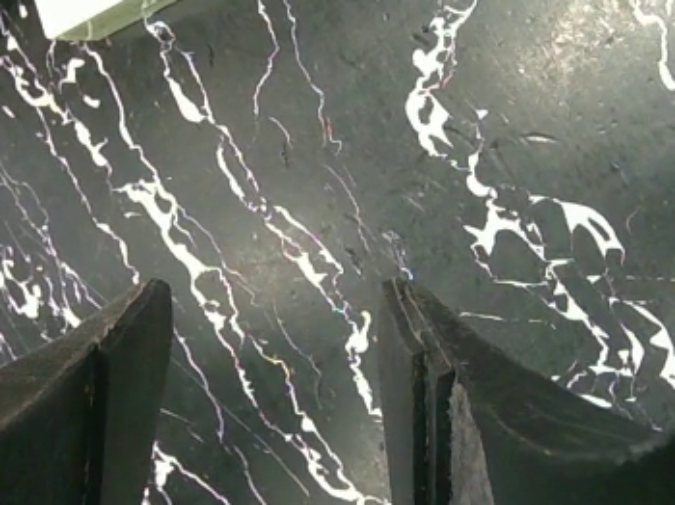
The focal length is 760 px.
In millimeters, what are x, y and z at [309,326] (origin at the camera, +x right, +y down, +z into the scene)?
(-13, 34, 357)

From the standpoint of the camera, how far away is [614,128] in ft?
0.884

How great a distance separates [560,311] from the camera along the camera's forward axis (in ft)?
0.973

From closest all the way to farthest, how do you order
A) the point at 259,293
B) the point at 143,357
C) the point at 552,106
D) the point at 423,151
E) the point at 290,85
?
the point at 143,357, the point at 552,106, the point at 423,151, the point at 290,85, the point at 259,293

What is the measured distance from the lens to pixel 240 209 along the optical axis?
0.360 meters

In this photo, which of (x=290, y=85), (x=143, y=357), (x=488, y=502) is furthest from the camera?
(x=290, y=85)

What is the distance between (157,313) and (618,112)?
197mm

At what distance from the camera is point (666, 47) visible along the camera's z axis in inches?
10.02

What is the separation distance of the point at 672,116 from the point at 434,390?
20.6 centimetres

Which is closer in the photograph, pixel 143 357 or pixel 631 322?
pixel 143 357

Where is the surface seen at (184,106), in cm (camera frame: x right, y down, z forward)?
(-7.4, -7.1, 36.2)

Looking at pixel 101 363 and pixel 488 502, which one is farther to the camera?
pixel 101 363

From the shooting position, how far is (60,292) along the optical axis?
0.440 metres

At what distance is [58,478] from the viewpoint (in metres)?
0.079

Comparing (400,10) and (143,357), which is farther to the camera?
(400,10)

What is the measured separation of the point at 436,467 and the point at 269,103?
0.266 m

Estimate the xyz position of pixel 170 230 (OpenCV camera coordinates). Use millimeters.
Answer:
(-85, -12, 386)

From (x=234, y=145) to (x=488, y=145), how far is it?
122mm

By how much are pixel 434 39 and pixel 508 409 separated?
23.4cm

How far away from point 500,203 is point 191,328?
18.0cm

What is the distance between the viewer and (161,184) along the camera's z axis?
381mm

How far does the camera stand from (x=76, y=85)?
0.393m

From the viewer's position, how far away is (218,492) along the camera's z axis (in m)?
0.415
